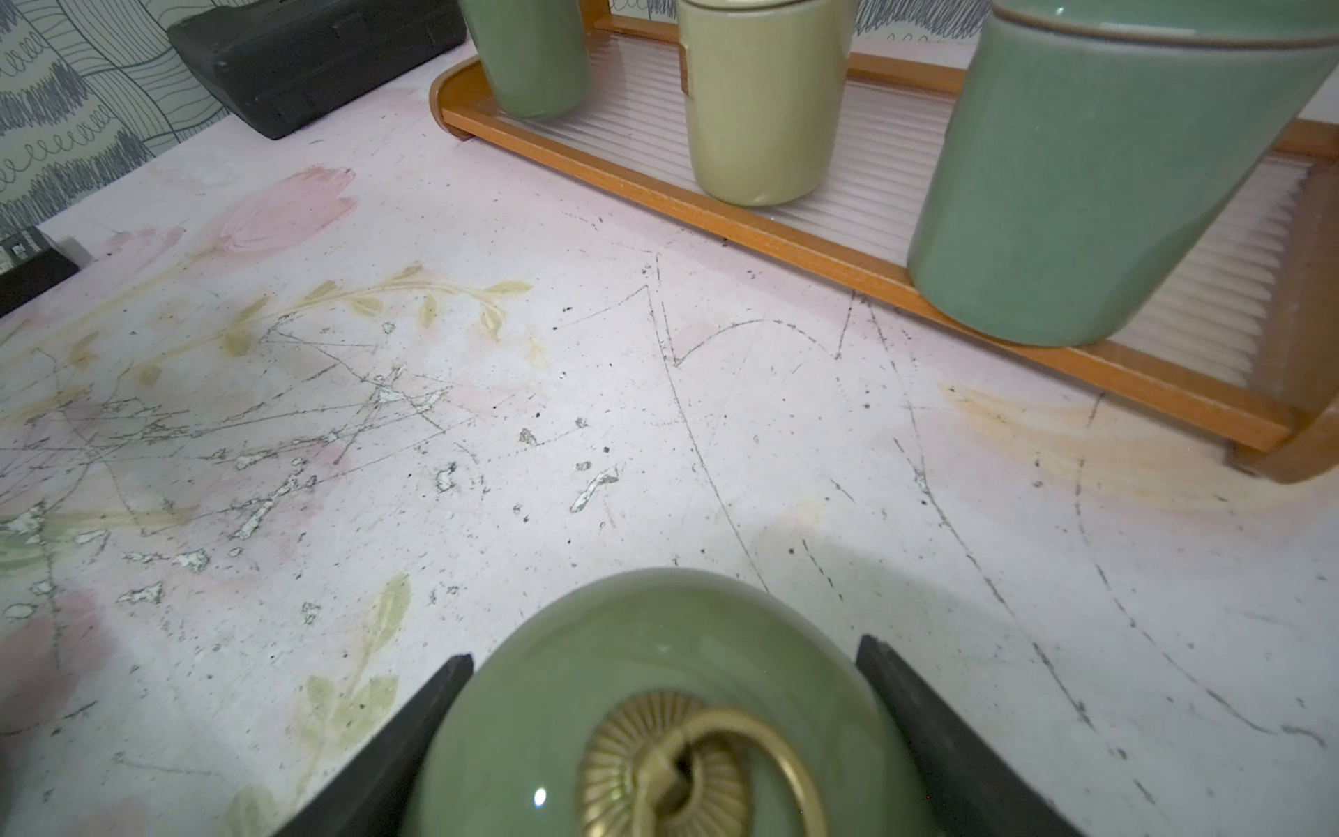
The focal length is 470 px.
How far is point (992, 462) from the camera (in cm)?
17.2
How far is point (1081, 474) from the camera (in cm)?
16.5
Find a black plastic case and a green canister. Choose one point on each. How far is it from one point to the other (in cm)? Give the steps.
Black plastic case: pixel (286, 59), depth ~ 40.9 cm
Green canister: pixel (527, 36), depth ~ 29.8 cm
Offset across the image ~ 25.1 cm
Depth offset = 40.9 - 29.8 = 11.1 cm
Total distance = sqrt(offset across the image**2 + depth offset**2) = sqrt(25.1**2 + 11.1**2) = 27.4 cm
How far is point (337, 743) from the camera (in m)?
0.15
